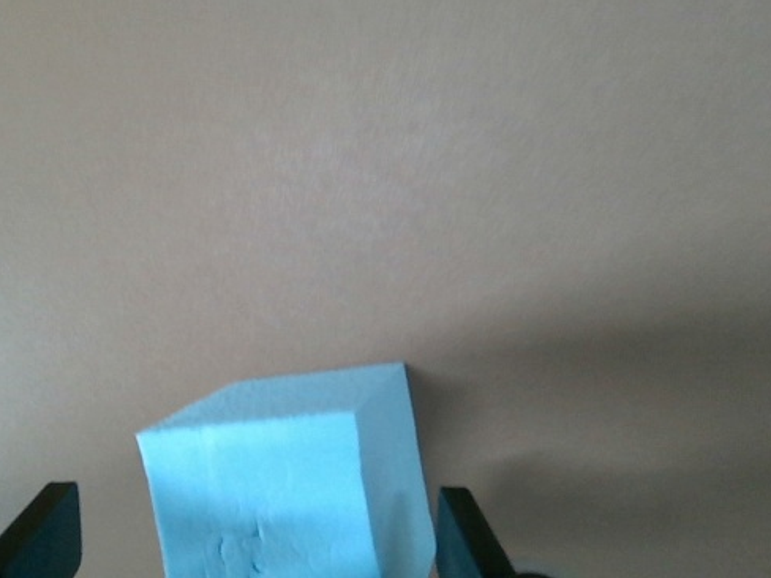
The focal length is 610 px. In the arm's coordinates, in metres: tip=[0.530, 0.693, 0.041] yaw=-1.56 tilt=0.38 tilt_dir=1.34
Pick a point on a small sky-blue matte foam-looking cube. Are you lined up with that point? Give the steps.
Small sky-blue matte foam-looking cube: at (288, 488)
Spot straight below the gripper: (263, 499)
Error right in the picture ≈ 0.016 m
Error up in the picture ≈ 0.012 m
Picture right, in the arm's axes = (cos(yaw), sin(yaw)) = (cos(-1.56), sin(-1.56)) = (0.011, -1.000)
Picture up, in the arm's axes = (-sin(yaw), cos(yaw)) = (1.000, 0.011)
Move = error right * picture right + error up * picture up = 0.016 * (0.011, -1.000) + 0.012 * (1.000, 0.011) = (0.012, -0.016) m
Goal = tip + move = (0.530, 0.693) + (0.012, -0.016) = (0.542, 0.677) m
Length of the move = sqrt(0.012^2 + (-0.016)^2) = 0.02000 m
Lined up (within 0.02 m)? 0.02000 >= 0.02, so no
